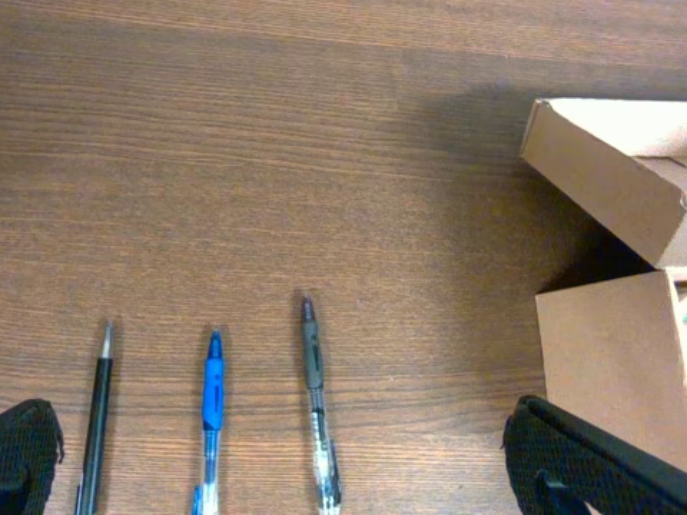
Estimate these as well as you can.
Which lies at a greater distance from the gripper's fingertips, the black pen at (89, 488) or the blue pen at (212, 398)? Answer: black pen
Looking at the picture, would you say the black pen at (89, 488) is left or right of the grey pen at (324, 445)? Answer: left
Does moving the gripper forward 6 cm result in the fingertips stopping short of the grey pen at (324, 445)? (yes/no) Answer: Yes
